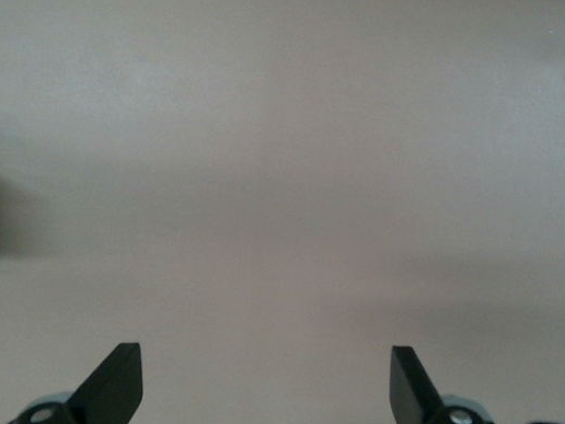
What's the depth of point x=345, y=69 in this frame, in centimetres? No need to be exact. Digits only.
53
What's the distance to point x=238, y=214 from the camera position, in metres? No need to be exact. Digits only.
0.57
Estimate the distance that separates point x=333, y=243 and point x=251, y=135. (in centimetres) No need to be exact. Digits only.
18
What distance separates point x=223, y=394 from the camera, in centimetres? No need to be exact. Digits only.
61
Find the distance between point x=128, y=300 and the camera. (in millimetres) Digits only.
590
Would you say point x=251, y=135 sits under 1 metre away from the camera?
Yes
